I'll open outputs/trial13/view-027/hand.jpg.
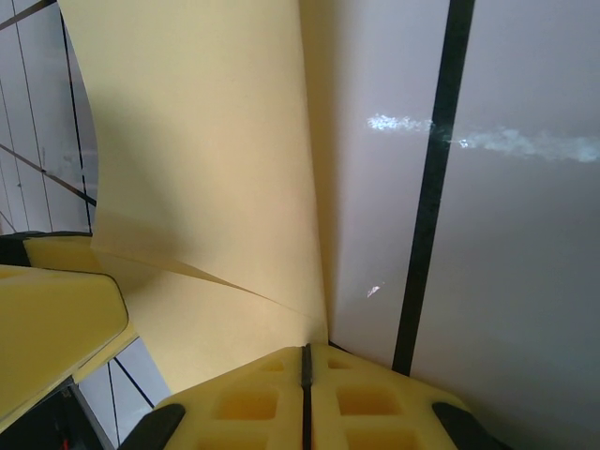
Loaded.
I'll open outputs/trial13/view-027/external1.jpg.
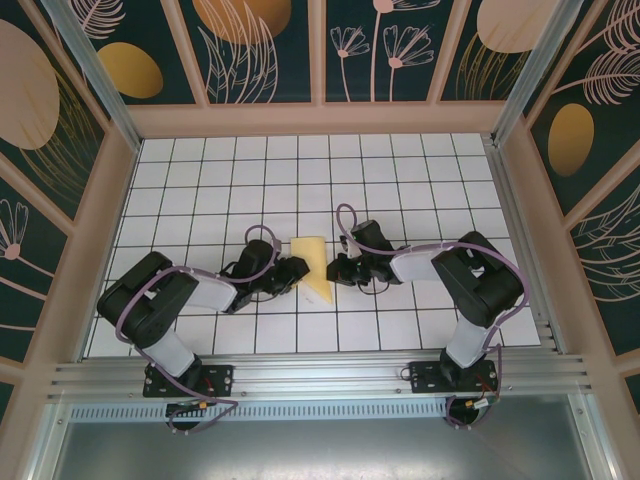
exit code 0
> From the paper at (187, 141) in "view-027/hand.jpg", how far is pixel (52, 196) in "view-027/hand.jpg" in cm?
about 22.0 centimeters
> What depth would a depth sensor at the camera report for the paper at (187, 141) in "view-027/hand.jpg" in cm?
about 10.6 centimeters
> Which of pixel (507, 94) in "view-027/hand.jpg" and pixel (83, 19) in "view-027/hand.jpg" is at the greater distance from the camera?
pixel (83, 19) in "view-027/hand.jpg"
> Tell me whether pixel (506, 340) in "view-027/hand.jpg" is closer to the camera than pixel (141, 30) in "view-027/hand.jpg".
yes
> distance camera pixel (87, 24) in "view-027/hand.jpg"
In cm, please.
about 13.1 centimeters
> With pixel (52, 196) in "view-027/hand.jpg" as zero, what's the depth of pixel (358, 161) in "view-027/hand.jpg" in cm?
about -19.4 centimeters
